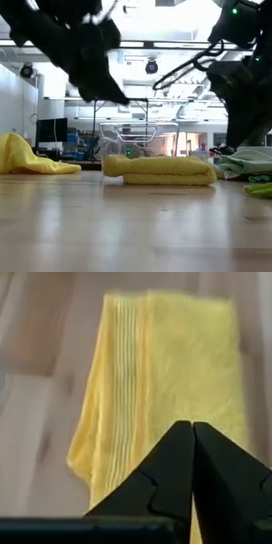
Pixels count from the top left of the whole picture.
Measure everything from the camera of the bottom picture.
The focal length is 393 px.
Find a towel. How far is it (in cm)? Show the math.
Pixel: (166, 376)
Edge pixels: (84, 401), (240, 386)
Span in the image = √((240 − 84)² + (401 − 386)²) = 157 px
Physical span ≈ 9.4 cm
Depth = focal length × physical span / span in the image = 393 × 9.4 / 157 = 23.5 cm
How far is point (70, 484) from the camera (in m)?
0.211
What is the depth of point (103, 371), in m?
0.233
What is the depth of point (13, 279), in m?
0.275
